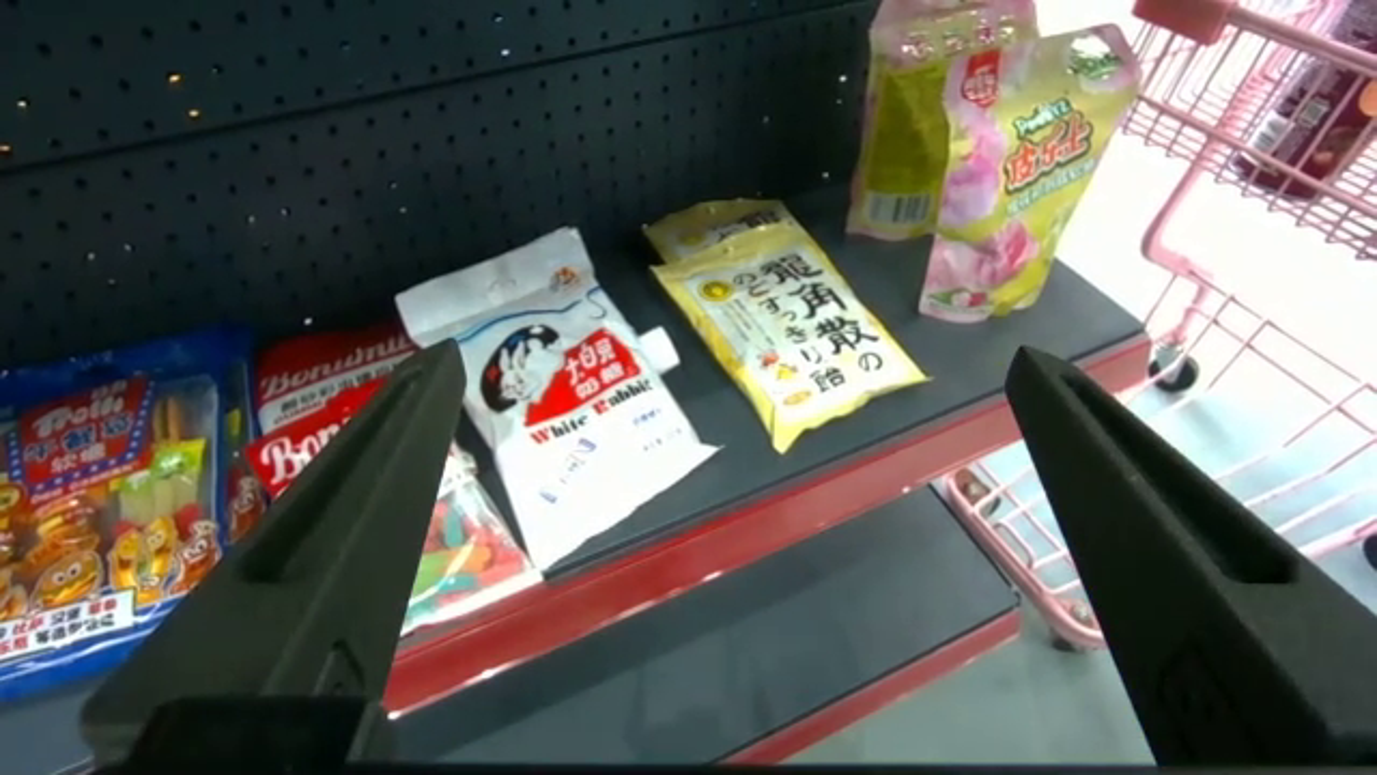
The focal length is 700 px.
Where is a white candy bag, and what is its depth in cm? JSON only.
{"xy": [581, 420], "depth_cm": 45.2}
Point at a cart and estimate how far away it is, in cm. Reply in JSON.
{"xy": [1227, 52], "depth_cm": 48.1}
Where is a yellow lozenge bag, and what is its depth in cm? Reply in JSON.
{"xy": [810, 354], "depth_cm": 50.7}
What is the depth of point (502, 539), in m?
0.42
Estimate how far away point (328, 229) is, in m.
0.51
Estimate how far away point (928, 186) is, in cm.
59.5
